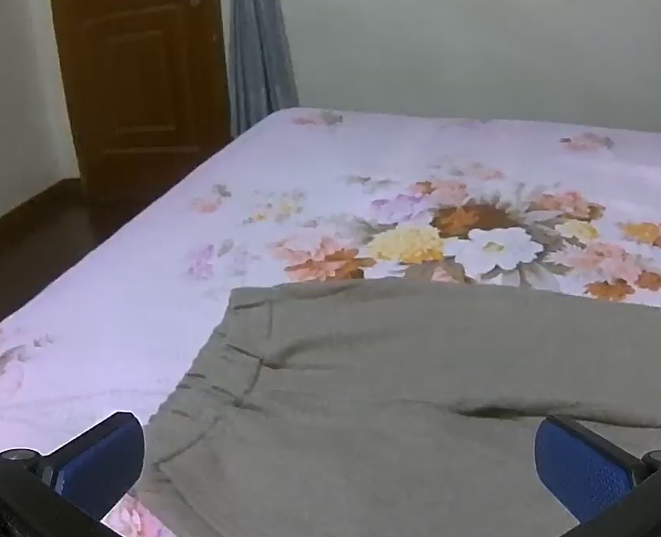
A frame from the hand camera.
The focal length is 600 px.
**distance camera the surface at 466,21
Report lengths in metres. Tell me briefly.**
1.91 metres.

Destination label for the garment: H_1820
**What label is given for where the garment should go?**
The garment's destination label is H_1820.

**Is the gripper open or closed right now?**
It's open.

**Along the viewing direction, how far away is the surface at 55,163? Report lengths in metres. Answer in a sentence.**
Its depth is about 2.61 metres.

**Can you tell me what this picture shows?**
A greyish piece of clothing with a gathered waistband lies on a pale floral-covered surface between two gripper fingers, with a brown door and a grey curtain in the background.

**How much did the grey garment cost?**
I can't tell its price from the photo.

**Does the camera see the pink floral sheet at 462,203 from a shorter distance than the surface at 40,38? (Y/N)**
Y.

